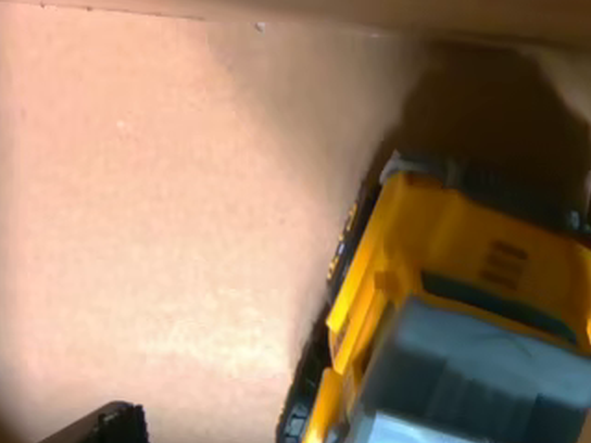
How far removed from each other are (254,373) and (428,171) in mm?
86

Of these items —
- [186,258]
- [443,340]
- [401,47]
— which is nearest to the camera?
[443,340]

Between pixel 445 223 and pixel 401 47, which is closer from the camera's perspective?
pixel 445 223

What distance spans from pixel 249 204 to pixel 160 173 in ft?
0.086

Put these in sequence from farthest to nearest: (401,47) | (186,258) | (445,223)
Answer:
(186,258), (401,47), (445,223)

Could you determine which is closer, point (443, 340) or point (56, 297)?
point (443, 340)

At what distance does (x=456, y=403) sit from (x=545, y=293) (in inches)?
1.21

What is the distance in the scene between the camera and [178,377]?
187mm

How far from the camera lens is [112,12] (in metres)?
0.168

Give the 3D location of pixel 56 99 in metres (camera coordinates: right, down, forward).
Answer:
(-0.064, -0.033, 0.175)

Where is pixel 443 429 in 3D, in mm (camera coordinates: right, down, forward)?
(24, 34, 94)

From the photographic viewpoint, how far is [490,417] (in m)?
0.097

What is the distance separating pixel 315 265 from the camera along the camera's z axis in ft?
0.572

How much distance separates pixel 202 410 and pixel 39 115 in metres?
0.097

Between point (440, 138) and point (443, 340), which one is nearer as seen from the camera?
point (443, 340)

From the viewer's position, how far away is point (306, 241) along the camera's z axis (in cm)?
17.3

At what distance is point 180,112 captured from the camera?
0.560 feet

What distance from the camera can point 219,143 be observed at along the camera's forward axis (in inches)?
6.73

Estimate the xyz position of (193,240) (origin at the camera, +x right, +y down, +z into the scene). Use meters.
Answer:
(-0.028, 0.005, 0.178)

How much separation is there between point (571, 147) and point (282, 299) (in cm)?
9.2

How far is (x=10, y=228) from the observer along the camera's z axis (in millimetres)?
186

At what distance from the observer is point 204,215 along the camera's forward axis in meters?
0.176
